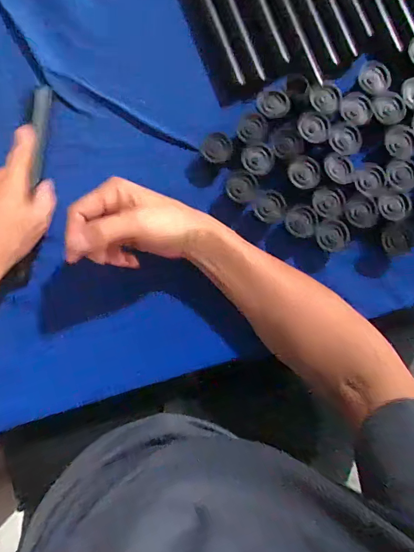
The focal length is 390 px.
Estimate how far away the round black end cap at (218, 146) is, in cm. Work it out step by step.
Opposite edges: (199, 148), (233, 148)
Actual size ≈ 3.9 cm
Size in the image = 233 − 199 = 34 px
Depth = focal length × actual size / size in the image = 390 × 3.9 / 34 = 44.7 cm
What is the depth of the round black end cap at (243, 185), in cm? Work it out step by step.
Opposite edges: (242, 171), (242, 204)
Actual size ≈ 3.8 cm
Size in the image = 204 − 171 = 33 px
Depth = focal length × actual size / size in the image = 390 × 3.8 / 33 = 44.9 cm
